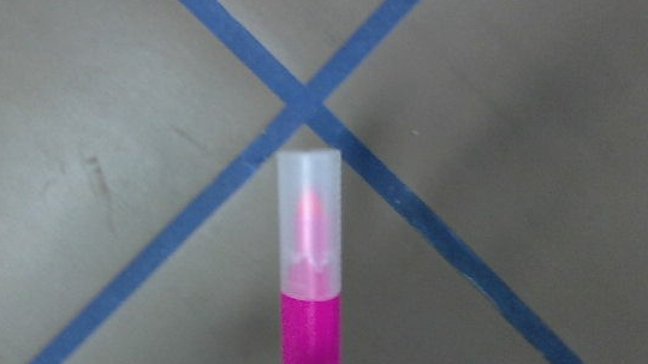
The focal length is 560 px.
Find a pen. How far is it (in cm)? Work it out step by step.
Pixel: (309, 173)
Edge pixels: (281, 324), (339, 324)
Apparent size = 339 − 281 = 58 px
Actual size ≈ 1.5 cm
Depth = focal length × actual size ÷ apparent size = 560 × 1.5 ÷ 58 = 14.5 cm
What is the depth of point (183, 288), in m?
0.227
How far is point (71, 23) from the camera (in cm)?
21.1
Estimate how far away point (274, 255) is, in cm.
22.5
